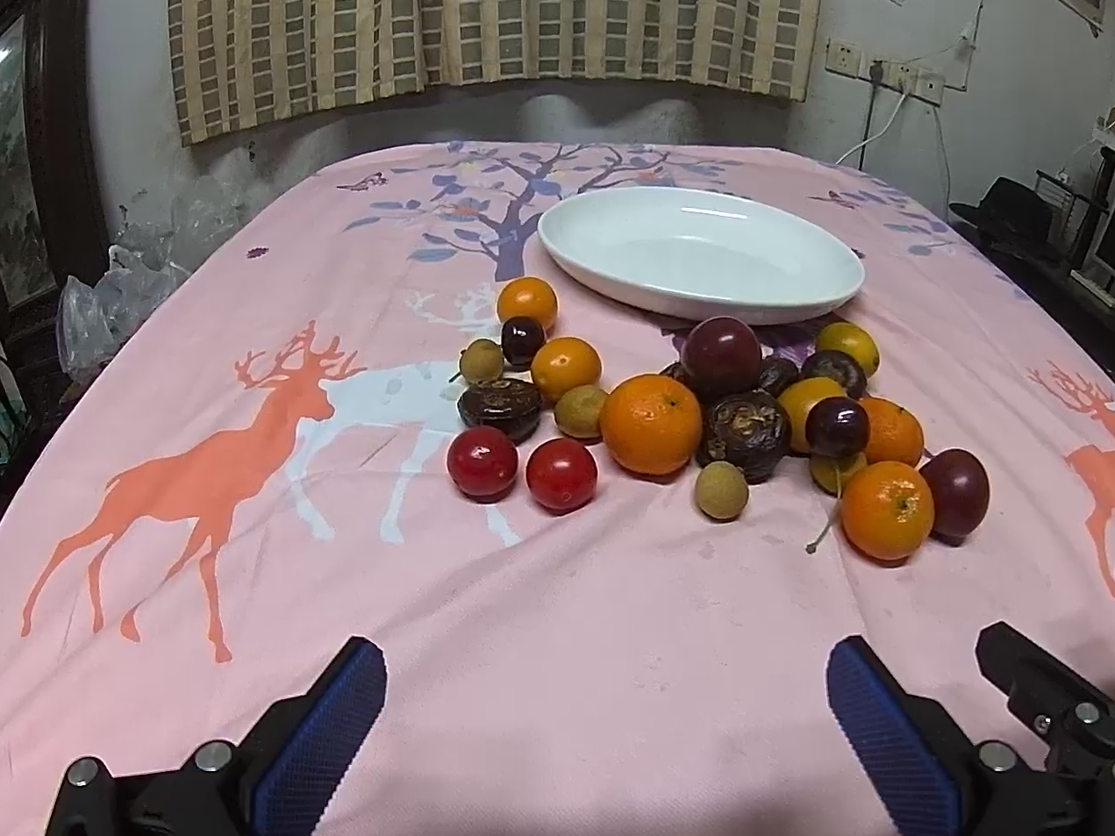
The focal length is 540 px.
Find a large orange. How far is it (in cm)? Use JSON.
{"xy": [648, 417], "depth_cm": 22.6}
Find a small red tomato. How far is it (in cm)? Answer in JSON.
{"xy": [561, 472], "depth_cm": 22.0}
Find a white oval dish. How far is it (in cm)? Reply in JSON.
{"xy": [692, 253], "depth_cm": 41.8}
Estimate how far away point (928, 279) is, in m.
0.44
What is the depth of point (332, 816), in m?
0.14
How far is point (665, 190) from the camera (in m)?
0.47
